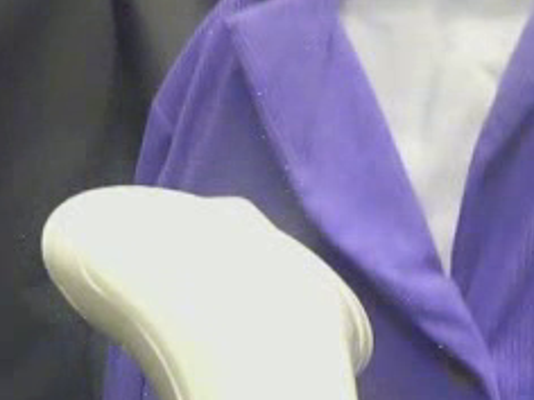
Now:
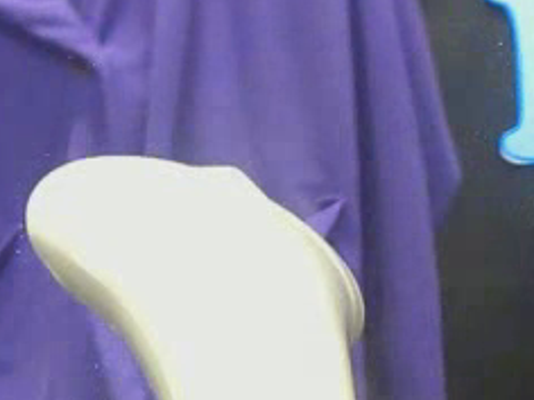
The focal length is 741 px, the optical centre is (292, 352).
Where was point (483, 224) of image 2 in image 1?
out of view
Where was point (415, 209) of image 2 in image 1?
out of view
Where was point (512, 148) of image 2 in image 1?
out of view
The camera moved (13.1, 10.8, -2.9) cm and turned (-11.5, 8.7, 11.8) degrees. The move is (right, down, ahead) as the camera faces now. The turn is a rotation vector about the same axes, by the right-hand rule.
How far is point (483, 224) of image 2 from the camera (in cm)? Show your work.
Same point in image 1: out of view, so can't triangulate
Depth by eye ≈ 87.6 cm
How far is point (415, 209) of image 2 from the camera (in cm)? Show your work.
Same point in image 1: out of view, so can't triangulate
Depth by eye ≈ 38.2 cm
